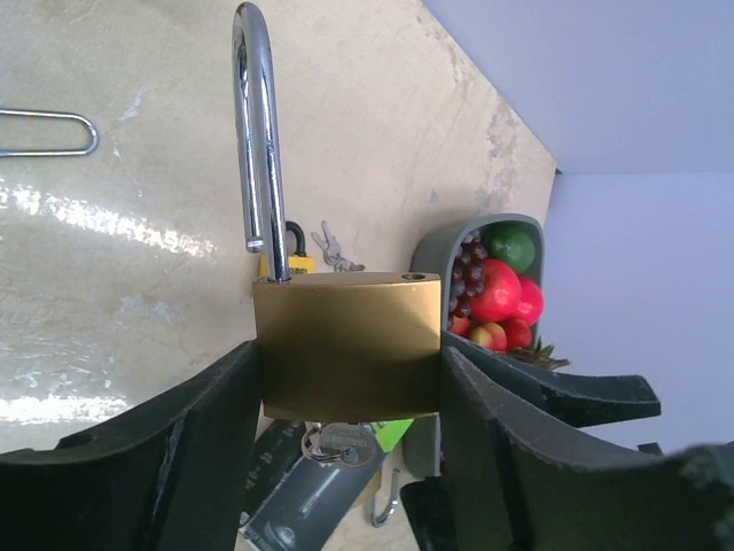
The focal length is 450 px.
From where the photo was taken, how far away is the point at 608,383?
22.0cm

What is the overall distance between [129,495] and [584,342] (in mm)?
803

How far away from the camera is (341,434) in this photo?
5.81 inches

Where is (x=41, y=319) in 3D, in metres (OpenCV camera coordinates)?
(-0.193, 0.024, 0.256)

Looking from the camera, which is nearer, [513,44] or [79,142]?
[79,142]

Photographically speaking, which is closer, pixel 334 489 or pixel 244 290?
pixel 244 290

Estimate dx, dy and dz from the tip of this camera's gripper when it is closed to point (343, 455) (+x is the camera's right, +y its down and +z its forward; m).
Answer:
(-0.002, 0.036, 0.004)

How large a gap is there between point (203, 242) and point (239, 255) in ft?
0.101

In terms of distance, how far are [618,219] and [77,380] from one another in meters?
0.795

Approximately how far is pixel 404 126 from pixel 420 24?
108 millimetres

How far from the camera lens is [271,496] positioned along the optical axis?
13.21 inches

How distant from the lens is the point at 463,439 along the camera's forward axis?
9.8 cm

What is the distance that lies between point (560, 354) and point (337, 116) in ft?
1.936

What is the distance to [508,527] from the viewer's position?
6.7 cm

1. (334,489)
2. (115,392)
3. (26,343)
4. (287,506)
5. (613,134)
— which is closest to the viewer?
(26,343)

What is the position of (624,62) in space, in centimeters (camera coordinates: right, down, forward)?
(27.7, -24.0, 49.0)

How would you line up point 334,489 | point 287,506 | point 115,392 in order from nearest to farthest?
point 115,392, point 287,506, point 334,489

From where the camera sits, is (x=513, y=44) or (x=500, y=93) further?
(x=500, y=93)

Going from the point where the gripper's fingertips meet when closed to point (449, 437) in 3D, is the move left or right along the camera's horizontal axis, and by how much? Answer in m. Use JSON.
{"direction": "right", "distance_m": 0.027}

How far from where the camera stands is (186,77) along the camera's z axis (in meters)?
0.297

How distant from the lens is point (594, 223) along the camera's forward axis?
0.789 meters

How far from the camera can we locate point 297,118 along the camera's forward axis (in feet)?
1.212

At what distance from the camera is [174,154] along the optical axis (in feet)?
0.982

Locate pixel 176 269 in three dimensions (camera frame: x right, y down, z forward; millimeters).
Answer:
(-138, -7, 311)

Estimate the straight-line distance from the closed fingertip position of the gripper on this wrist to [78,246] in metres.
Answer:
0.210

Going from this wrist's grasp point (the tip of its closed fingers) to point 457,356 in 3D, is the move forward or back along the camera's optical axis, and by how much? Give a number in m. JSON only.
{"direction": "back", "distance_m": 0.023}

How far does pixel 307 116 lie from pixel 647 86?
1.365 feet
